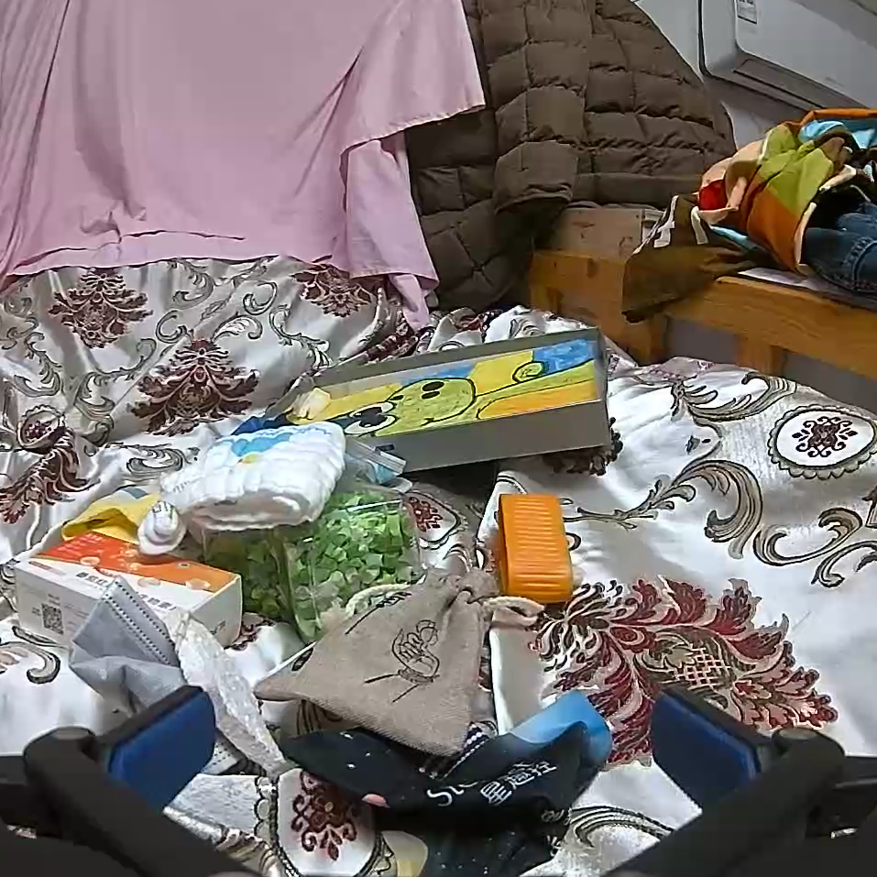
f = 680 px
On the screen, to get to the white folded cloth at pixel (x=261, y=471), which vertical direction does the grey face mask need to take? Up
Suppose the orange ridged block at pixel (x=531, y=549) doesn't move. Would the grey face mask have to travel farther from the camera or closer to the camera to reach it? Farther
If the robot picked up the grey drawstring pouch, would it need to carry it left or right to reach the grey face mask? Left
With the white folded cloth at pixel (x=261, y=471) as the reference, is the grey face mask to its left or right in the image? Left
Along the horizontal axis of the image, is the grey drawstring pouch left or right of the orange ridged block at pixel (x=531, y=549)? Left
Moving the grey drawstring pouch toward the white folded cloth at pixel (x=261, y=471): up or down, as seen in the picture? Up
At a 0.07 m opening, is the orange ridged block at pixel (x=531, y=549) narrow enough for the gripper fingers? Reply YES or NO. YES
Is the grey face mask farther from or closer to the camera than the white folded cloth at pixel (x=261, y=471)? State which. Closer
